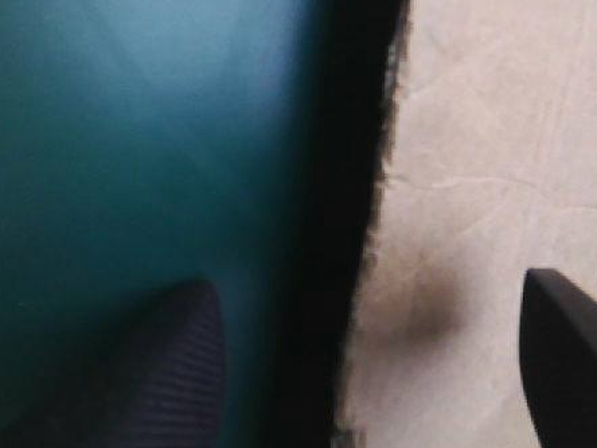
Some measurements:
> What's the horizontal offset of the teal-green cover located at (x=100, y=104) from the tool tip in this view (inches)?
left: 1.6
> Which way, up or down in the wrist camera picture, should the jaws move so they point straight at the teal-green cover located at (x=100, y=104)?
up
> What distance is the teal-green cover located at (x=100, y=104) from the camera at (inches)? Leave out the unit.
4.0
